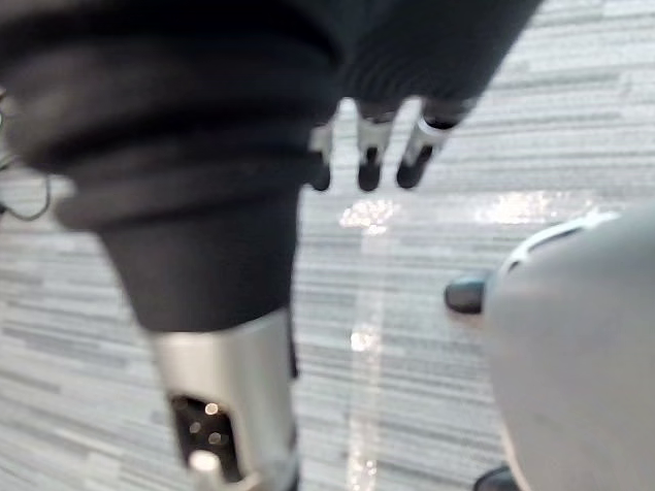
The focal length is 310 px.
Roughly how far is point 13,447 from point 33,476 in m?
0.113

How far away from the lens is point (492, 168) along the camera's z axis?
53.7cm

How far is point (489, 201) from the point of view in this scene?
0.528m

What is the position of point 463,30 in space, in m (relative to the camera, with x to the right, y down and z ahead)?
(0.031, -0.048, 0.072)

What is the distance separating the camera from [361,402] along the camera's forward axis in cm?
53.5

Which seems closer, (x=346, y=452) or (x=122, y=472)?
(x=346, y=452)

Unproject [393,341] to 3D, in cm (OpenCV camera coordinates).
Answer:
(11.4, 16.7, 53.6)

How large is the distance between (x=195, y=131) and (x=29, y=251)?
1.268 m

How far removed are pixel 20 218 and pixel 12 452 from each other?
0.702m

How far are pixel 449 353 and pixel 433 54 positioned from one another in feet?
1.681

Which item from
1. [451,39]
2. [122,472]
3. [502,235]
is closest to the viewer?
[451,39]

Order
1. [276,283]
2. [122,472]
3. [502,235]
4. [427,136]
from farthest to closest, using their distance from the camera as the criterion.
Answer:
[122,472] > [502,235] > [427,136] > [276,283]

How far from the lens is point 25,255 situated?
93.6cm

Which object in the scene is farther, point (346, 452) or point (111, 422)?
point (111, 422)

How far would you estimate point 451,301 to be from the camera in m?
0.510

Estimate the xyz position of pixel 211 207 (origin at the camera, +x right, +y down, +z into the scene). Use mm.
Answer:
(-15, -5, 41)

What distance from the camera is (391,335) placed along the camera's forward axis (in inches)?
21.19

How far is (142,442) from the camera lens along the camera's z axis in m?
0.661

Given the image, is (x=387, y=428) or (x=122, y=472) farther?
(x=122, y=472)

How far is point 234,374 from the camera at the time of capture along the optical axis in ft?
0.159

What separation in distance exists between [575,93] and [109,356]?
1087mm

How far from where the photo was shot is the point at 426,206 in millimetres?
558

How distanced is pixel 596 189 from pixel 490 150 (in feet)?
0.539
